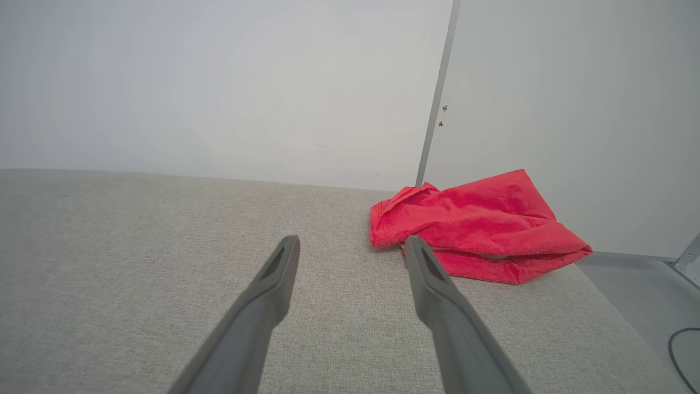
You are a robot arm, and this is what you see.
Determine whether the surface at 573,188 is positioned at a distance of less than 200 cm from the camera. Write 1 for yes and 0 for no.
1
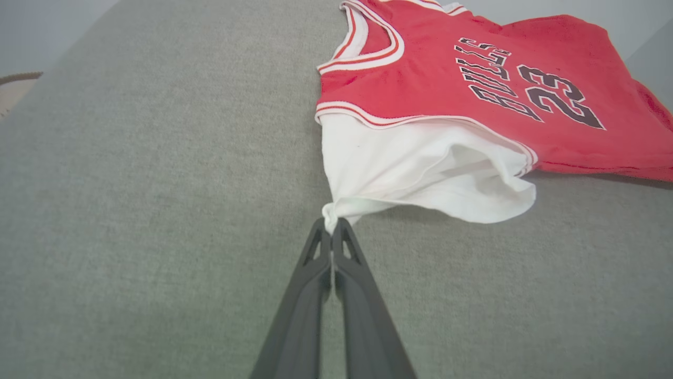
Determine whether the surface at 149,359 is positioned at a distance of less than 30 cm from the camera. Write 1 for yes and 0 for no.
1
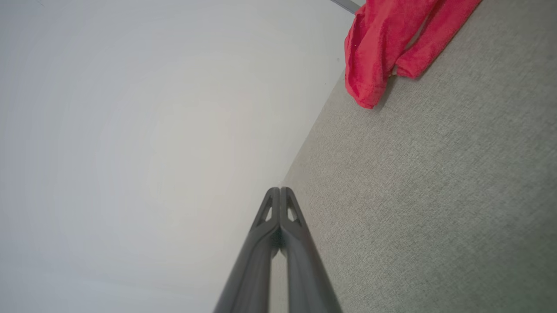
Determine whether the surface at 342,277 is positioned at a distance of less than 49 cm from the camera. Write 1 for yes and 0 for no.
1
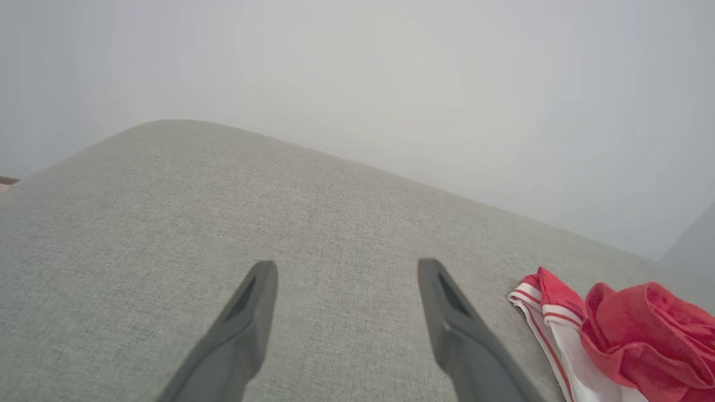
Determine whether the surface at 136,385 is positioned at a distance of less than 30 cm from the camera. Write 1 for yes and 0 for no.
1
